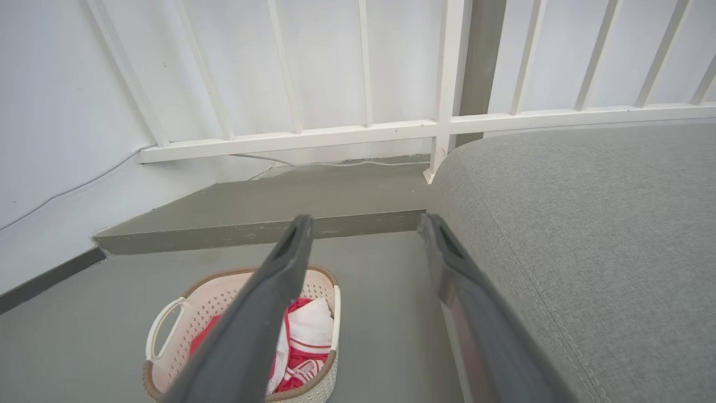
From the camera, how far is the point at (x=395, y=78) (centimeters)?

Roughly 91.8 centimeters.

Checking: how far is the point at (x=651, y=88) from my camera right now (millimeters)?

Roughly 723 millimeters.

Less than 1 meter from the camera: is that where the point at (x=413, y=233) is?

yes

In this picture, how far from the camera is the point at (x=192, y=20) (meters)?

I'd estimate 0.589 meters.

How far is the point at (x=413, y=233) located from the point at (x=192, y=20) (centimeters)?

Around 73.4 centimeters.

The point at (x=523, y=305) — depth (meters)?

0.244 meters, roughly.

